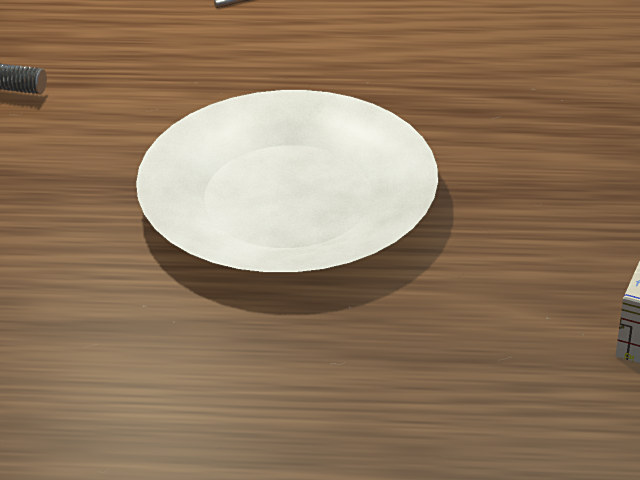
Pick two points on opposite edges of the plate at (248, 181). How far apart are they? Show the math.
Physical span ~ 16.0 cm
Endpoints: (137, 181), (437, 181)
Apparent span = 437 - 137 = 300 px
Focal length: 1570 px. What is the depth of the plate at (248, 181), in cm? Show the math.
Distance from the camera = focal length * physical span / apparent span = 1570 * 16.0 / 300 = 83.7 cm
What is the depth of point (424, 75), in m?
0.945
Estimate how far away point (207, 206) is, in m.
0.845
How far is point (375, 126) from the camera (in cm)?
88.1
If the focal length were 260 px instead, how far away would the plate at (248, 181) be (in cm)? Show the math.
Distance from the camera = focal length * physical span / apparent span = 260 * 16.0 / 300 = 13.9 cm
